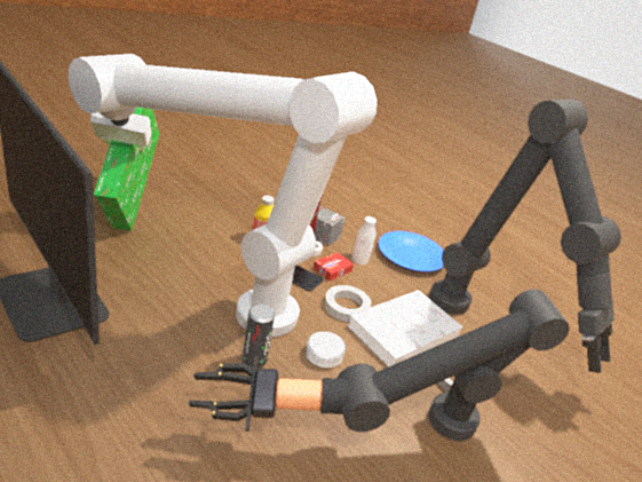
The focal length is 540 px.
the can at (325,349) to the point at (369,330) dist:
0.13 metres
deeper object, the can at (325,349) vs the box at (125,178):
the box
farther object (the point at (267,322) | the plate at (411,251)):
the plate at (411,251)
